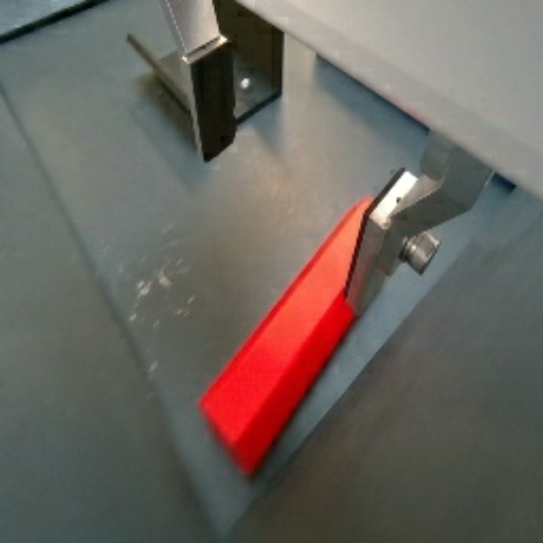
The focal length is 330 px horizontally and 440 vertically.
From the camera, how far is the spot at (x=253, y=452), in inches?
The depth is 6.5 inches.
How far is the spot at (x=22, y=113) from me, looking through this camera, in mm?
Estimated at 334 millimetres.
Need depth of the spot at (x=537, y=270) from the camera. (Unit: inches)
Roughly 7.1 inches from the viewpoint.
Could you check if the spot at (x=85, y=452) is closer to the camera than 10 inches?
yes
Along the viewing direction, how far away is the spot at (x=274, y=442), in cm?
It's about 19.4 centimetres away.
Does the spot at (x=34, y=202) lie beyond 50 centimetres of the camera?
no
